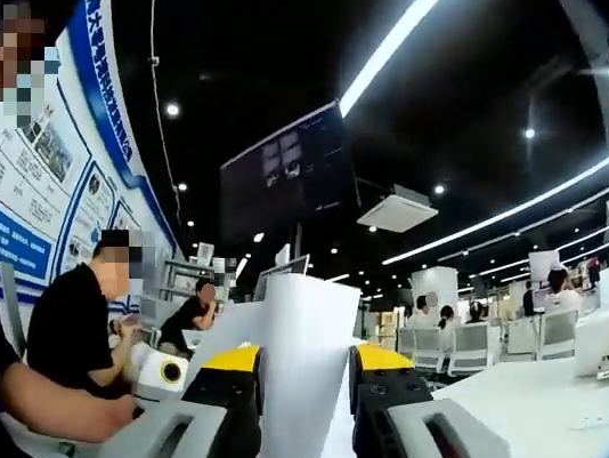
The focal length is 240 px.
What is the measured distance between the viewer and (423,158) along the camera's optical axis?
8.675ft

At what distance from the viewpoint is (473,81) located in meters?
1.546

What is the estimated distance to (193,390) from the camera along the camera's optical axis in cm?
6.6

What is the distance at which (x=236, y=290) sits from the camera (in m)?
5.373

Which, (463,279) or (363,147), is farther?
(463,279)

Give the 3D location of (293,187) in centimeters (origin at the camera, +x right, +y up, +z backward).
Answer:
(-3.3, 12.6, -72.8)

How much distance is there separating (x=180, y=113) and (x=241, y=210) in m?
2.243

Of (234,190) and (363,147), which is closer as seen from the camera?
(234,190)

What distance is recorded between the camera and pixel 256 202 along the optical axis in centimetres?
82.3

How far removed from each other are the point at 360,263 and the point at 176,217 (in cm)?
431.4

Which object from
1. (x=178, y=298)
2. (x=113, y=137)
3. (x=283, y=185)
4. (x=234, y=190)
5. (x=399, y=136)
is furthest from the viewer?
(x=178, y=298)

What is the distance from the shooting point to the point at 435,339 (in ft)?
7.547

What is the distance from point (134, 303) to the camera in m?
2.716

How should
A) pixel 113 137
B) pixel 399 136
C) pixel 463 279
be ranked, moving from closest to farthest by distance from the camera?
pixel 113 137, pixel 399 136, pixel 463 279

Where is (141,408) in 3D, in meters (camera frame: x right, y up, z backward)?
(-0.175, -0.189, -0.156)

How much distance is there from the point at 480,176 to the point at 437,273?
11.634ft

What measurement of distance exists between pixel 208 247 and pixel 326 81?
12.645 ft

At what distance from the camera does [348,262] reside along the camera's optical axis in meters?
5.701

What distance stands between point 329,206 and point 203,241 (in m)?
5.528

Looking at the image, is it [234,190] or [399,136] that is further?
[399,136]

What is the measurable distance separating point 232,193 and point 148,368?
785mm

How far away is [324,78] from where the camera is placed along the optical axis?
191.3cm

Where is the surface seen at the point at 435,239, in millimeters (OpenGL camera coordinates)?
(2650, -188, -4370)
